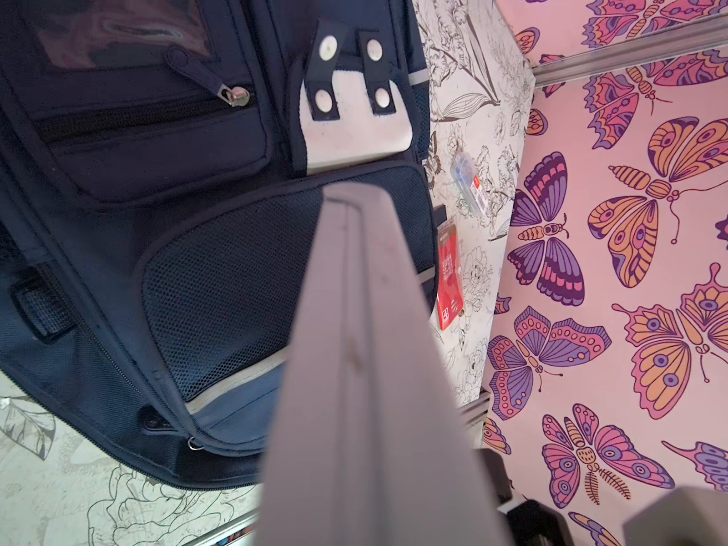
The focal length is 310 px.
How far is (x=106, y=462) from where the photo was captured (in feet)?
0.732

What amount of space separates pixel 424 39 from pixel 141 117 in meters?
0.391

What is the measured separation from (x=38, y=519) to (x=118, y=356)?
14.1 cm

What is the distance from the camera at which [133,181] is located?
15.2 cm

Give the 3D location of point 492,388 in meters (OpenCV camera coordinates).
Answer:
(0.320, 0.271, 0.793)

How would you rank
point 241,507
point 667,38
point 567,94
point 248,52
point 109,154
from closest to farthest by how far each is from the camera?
point 109,154, point 248,52, point 241,507, point 667,38, point 567,94

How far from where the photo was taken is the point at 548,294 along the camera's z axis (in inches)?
28.40

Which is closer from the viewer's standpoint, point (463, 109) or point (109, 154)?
point (109, 154)

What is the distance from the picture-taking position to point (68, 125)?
0.136m

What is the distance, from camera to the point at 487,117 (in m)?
0.574

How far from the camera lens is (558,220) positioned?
2.343 feet

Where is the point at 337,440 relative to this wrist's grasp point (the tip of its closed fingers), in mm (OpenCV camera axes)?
(0, -17, -33)

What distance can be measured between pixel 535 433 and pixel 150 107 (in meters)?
0.867

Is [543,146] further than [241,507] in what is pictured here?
Yes

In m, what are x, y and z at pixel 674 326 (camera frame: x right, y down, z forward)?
(0.563, 0.089, 0.585)

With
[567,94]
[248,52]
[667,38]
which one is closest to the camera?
[248,52]

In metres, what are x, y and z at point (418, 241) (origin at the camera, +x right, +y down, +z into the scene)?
(0.049, -0.028, 0.287)

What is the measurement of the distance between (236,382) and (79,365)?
0.088 m

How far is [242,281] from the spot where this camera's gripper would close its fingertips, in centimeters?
12.4

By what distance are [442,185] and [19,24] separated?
0.466 meters

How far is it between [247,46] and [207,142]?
6.4 centimetres

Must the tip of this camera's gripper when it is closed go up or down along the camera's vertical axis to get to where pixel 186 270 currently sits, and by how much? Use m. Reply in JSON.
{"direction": "up", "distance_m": 0.051}

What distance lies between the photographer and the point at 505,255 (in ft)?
2.592

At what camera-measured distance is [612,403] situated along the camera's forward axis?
2.085ft

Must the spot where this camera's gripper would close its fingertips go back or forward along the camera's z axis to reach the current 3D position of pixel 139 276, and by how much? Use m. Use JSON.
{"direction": "forward", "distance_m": 0.052}

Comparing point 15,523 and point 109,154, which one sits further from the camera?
point 15,523

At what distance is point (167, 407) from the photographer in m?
0.185
